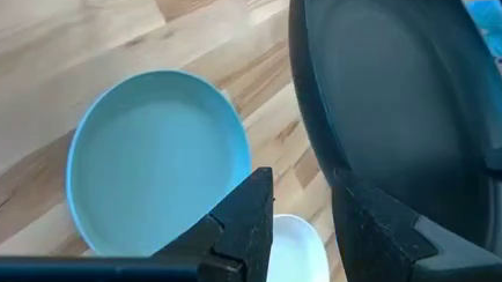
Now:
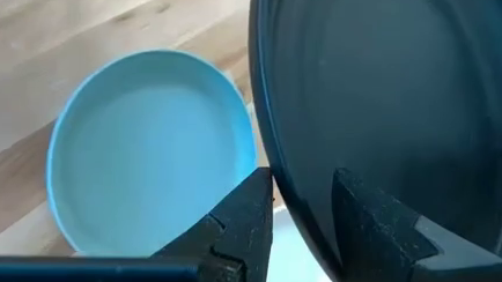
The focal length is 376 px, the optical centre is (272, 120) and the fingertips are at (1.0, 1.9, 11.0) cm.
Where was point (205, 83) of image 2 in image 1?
[204, 101]
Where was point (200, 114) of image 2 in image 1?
[200, 129]
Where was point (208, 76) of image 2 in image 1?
[208, 95]
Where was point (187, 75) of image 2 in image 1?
[189, 93]
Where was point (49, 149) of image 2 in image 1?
[68, 155]
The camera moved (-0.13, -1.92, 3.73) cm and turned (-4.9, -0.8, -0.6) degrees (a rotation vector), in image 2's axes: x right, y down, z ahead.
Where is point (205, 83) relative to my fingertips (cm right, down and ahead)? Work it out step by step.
In image 1: (204, 101)
Lens distortion: small
Without the rotation = (204, 101) rotated by (4.9, 0.8, 0.6) degrees = (209, 68)
Disparity in y = 68 - 83 = -15 px
Pixels from centre = 68 - 120 = -52 px
Depth = (focal length × move down - pixels from centre × move ahead) / disparity = (376 × (-1.92) - (-52) × 3.73) / (-15) = (-721.92 - (-193.96)) / (-15) = -527.96 / (-15) = 35.2 cm
Right of the camera = (x - centre x) × depth / focal length = (205 - 272) × 35.2 / 376 = -6.3 cm
Down from the camera = (y - centre y) × depth / focal length = (83 - 120) × 35.2 / 376 = -3.5 cm
From the fingertips = (right, down, depth) - fingertips = (-6.3, -3.5, 35.2) - (1.0, 1.9, 11.0) = (-7.3, -5.4, 24.2) cm
Between the fingers? no
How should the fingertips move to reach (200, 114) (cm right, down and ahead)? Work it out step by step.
In image 1: (200, 129)
Lens distortion: small
Without the rotation = (200, 129) rotated by (4.9, 0.8, 0.6) degrees = (205, 96)
Disparity in y = 96 - 114 = -18 px
Pixels from centre = 96 - 120 = -24 px
Depth = (focal length × move down - pixels from centre × move ahead) / disparity = (376 × (-1.92) - (-24) × 3.73) / (-18) = (-721.92 - (-89.52)) / (-18) = -632.4 / (-18) = 35.1 cm
Right of the camera = (x - centre x) × depth / focal length = (200 - 272) × 35.1 / 376 = -6.7 cm
Down from the camera = (y - centre y) × depth / focal length = (114 - 120) × 35.1 / 376 = -0.6 cm
From the fingertips = (right, down, depth) - fingertips = (-6.7, -0.6, 35.1) - (1.0, 1.9, 11.0) = (-7.7, -2.5, 24.1) cm
Between the fingers? no
